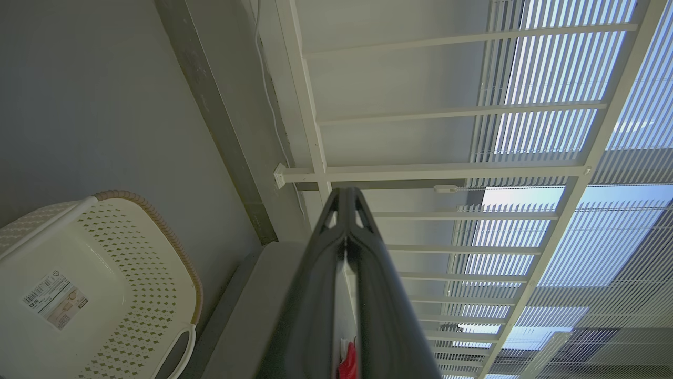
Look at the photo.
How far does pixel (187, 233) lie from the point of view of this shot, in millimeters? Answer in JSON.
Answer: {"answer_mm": 610}
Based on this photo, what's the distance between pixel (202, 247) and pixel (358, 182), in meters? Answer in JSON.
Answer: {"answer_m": 0.641}
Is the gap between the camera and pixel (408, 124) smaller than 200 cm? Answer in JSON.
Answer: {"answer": true}
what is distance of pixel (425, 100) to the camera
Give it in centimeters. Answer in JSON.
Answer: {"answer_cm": 92.7}
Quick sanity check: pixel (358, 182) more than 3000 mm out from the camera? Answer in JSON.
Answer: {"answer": false}
